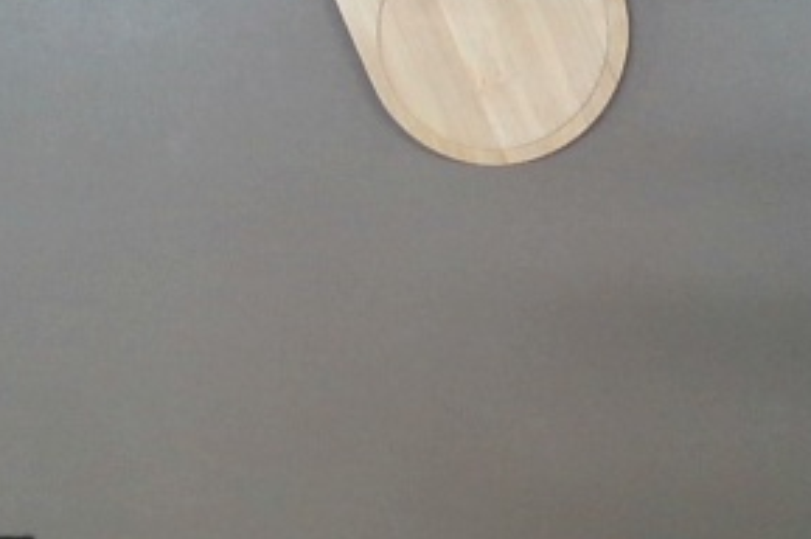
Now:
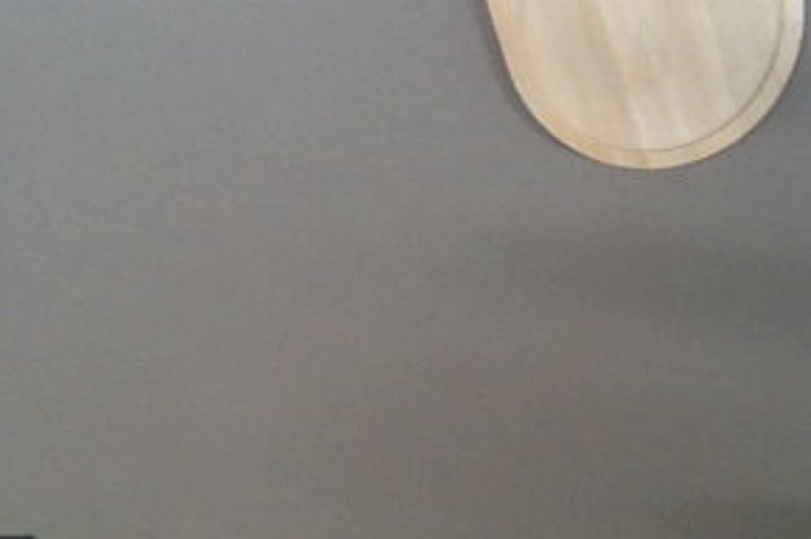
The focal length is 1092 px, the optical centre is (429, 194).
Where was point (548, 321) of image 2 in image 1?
[437, 313]
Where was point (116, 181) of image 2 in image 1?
[38, 220]
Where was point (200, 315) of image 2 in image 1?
[123, 337]
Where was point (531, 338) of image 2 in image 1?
[424, 330]
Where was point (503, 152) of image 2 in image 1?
[380, 163]
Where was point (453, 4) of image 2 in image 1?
[321, 35]
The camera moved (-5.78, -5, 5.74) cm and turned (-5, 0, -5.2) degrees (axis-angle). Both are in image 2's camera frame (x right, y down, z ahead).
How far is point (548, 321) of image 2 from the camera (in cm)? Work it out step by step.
In image 1: (437, 313)
Lens distortion: small
Without the rotation = (437, 313) rotated by (5, 0, 5.2) degrees = (431, 218)
Disparity in x = 431 - 548 = -117 px
Pixels from centre = 431 - 429 = 2 px
Depth = (focal length × move right - pixels from centre × move ahead) / disparity = (1092 × (-5.78) - 2 × 5.74) / (-117) = (-6311.76 - 11.48) / (-117) = -6323.24 / (-117) = 54.0 cm
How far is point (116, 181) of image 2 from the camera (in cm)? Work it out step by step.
In image 1: (38, 220)
Lens distortion: small
Without the rotation = (38, 220) rotated by (5, 0, 5.2) degrees = (40, 89)
Disparity in y = 89 - 181 = -92 px
Pixels from centre = 89 - 194 = -105 px
Depth = (focal length × move down - pixels from centre × move ahead) / disparity = (1092 × (-5) - (-105) × 5.74) / (-92) = (-5460 - (-602.7)) / (-92) = -4857.3 / (-92) = 52.8 cm
